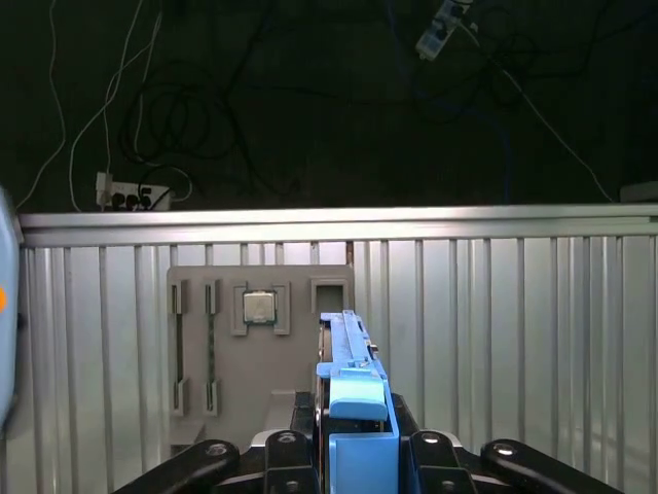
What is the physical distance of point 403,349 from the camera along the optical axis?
46.8 centimetres

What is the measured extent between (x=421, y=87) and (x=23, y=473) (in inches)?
51.34

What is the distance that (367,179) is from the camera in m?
1.294

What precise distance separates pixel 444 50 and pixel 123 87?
3.363ft

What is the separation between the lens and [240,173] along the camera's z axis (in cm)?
128.4

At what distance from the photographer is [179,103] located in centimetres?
127.8

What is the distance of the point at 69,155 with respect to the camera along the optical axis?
1278 millimetres

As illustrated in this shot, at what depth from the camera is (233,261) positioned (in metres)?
0.459

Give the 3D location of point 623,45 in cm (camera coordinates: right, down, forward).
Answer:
(95.5, -67.0, 130.6)

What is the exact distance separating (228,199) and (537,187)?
0.994 metres

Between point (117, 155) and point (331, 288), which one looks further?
point (117, 155)

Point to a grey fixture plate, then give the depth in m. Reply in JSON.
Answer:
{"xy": [207, 402], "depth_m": 0.432}

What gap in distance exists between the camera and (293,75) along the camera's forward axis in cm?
127.8

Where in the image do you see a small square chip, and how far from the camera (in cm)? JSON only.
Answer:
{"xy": [258, 305], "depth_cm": 44.1}

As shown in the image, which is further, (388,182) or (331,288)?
(388,182)

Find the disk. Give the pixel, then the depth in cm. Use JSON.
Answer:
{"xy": [341, 345], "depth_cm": 17.3}

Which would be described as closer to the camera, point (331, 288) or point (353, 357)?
point (353, 357)

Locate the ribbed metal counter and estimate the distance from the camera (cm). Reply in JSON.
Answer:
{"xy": [514, 360], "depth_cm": 47.2}

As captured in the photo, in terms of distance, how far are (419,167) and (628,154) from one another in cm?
69.7

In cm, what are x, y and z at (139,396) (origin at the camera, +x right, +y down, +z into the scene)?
(-21.7, 16.5, 46.1)

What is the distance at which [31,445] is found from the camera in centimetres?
45.7
